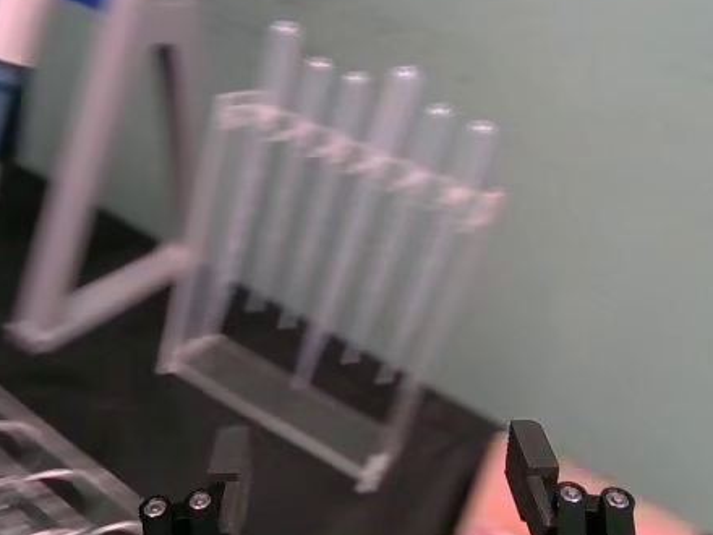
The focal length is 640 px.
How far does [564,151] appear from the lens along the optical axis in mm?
674

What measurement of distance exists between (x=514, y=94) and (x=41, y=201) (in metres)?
0.485

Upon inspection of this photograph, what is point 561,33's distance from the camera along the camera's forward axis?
0.637 meters

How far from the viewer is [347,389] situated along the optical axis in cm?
45.9

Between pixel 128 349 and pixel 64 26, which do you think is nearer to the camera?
pixel 128 349

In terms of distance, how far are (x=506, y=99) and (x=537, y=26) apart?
7.9 centimetres

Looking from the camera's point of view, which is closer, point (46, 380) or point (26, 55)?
point (26, 55)

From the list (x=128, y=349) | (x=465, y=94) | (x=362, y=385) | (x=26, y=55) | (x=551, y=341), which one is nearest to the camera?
(x=26, y=55)

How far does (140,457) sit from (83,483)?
3.5cm

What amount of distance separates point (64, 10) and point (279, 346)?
0.721 m

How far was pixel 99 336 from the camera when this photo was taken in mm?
433

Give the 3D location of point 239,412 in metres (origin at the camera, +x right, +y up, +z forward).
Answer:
(-0.075, -0.092, 0.408)

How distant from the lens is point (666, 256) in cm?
66.8

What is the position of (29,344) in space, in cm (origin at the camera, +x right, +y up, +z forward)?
(-20.8, -4.9, 40.0)

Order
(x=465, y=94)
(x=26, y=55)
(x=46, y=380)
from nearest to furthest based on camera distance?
(x=26, y=55) → (x=46, y=380) → (x=465, y=94)

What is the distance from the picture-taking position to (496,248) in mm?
744

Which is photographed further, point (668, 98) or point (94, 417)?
point (668, 98)

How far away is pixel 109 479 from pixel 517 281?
524 millimetres

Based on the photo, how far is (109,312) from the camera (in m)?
0.450

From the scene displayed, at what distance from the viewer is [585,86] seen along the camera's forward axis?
644 millimetres

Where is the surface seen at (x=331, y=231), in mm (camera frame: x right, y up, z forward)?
(-34, 49, 849)

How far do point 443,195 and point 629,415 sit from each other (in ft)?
1.744

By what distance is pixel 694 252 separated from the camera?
0.655 m
